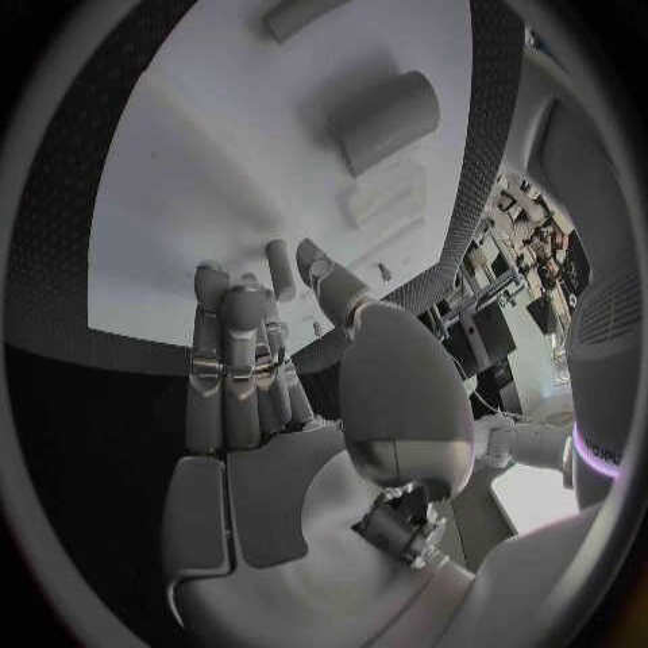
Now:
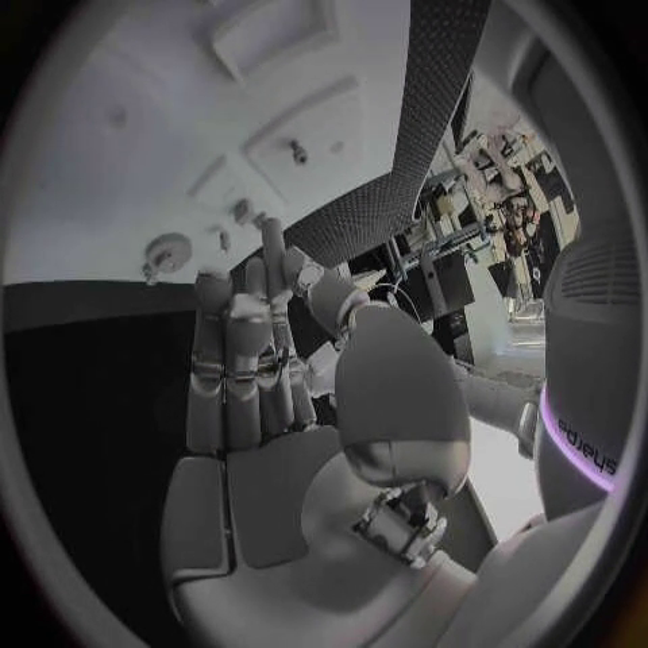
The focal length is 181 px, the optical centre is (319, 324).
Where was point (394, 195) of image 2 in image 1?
[439, 273]
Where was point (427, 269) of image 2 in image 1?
[467, 324]
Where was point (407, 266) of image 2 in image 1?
[447, 324]
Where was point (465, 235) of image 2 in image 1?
[500, 284]
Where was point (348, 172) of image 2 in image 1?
[409, 268]
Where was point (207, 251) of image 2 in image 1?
[294, 332]
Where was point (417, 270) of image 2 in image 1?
[458, 327]
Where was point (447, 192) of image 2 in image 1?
[478, 245]
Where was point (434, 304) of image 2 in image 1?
[476, 358]
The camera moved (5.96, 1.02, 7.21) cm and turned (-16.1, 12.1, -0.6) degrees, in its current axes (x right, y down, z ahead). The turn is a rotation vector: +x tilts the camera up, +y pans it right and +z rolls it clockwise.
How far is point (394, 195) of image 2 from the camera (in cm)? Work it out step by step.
Same point in image 1: (439, 273)
Lens distortion: too large to triangulate
Estimated depth ~ 33.6 cm
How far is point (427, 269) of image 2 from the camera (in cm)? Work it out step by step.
Same point in image 1: (467, 324)
Lens distortion: too large to triangulate
Estimated depth ~ 115.5 cm
